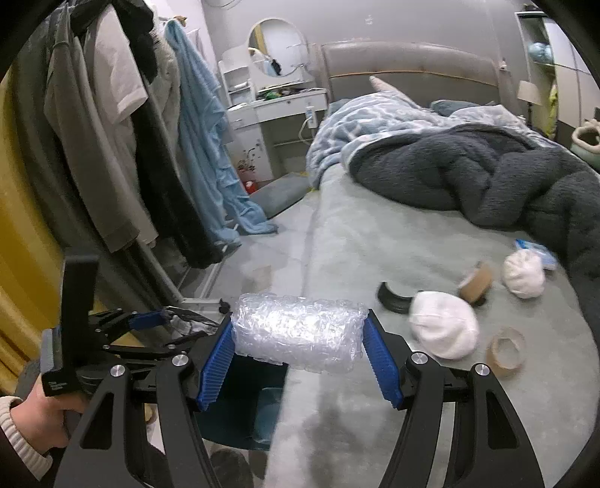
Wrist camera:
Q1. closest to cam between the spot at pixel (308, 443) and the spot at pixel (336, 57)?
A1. The spot at pixel (308, 443), it seems.

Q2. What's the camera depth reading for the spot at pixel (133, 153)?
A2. Maybe 17.1 inches.

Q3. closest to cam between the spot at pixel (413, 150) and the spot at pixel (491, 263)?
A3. The spot at pixel (491, 263) is closer to the camera.

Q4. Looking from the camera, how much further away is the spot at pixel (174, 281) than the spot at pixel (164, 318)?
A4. The spot at pixel (174, 281) sits 28.8 inches further back.

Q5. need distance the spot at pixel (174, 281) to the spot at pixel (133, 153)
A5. roughly 26.1 inches

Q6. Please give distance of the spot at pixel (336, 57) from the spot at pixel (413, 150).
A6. About 56.5 inches apart.

